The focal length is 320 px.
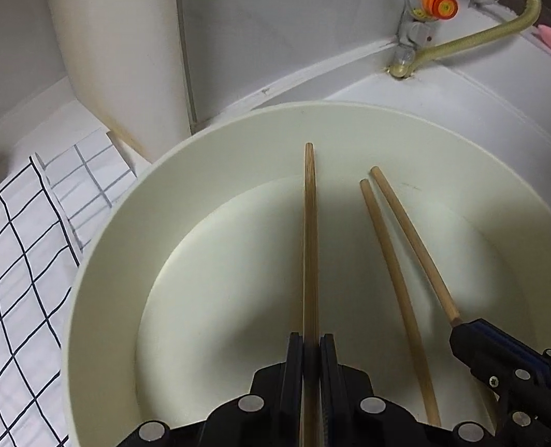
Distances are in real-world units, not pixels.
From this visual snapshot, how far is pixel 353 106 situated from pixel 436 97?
0.818 feet

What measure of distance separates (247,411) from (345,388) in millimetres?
31

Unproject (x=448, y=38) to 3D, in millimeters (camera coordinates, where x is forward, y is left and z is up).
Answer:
(315, -210, 250)

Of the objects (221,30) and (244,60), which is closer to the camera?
(221,30)

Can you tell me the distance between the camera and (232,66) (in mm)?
225

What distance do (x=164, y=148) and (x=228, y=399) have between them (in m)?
0.181

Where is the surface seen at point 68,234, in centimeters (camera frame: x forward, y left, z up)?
(22.5, 17.4, -0.4)

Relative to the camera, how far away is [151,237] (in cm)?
17.0

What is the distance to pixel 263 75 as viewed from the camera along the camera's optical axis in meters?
0.257

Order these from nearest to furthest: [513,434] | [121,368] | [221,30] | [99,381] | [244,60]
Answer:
1. [513,434]
2. [99,381]
3. [121,368]
4. [221,30]
5. [244,60]

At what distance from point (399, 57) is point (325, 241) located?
11.06 inches

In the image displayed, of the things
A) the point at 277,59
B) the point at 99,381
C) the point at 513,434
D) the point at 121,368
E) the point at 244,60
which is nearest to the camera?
the point at 513,434

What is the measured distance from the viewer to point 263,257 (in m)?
0.191

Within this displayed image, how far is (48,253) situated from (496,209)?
350 millimetres

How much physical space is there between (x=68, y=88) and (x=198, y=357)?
1.280 feet

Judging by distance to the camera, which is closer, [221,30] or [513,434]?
[513,434]

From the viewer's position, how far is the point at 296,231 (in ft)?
0.657

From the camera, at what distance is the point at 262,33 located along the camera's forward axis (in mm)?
221

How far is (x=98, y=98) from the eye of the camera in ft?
0.891

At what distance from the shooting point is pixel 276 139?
0.651ft

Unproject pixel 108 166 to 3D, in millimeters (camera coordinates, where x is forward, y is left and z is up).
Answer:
(258, 152, 55)

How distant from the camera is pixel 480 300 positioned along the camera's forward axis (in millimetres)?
176

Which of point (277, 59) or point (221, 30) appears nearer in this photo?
point (221, 30)
